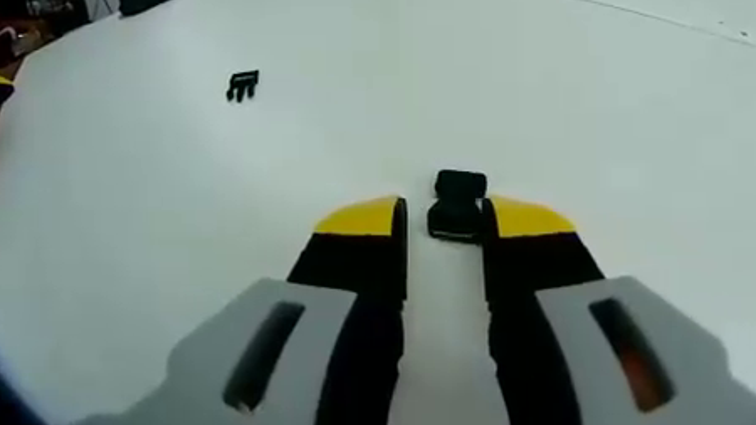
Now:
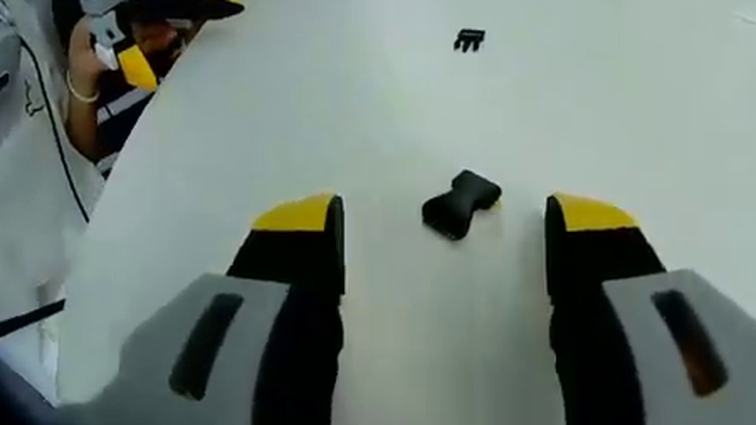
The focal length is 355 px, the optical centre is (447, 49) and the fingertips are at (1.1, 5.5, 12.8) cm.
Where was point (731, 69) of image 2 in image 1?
[545, 44]
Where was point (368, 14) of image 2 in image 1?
[138, 75]
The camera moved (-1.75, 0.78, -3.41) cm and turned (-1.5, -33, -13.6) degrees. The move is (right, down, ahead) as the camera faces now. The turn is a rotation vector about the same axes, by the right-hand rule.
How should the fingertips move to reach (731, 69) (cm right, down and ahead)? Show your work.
Match in image 1: (545, 44)
Lens distortion: too large to triangulate
Depth ≈ 21.6 cm
Right of the camera ≈ 22.7 cm
Down from the camera ≈ 1.7 cm
From the fingertips = (right, down, depth) − fingertips = (22.7, 1.7, 21.6) − (1.1, 5.5, 12.8) = (21.6, -3.8, 8.8) cm
Is that point where the fingertips would close? no
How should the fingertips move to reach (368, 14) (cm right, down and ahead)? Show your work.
Match in image 1: (138, 75)
Lens distortion: too large to triangulate
Depth ≈ 34.4 cm
Right of the camera ≈ -7.8 cm
Down from the camera ≈ -3.5 cm
From the fingertips = (right, down, depth) − fingertips = (-7.8, -3.5, 34.4) − (1.1, 5.5, 12.8) = (-8.9, -9.0, 21.6) cm
Is that point where the fingertips would close? no
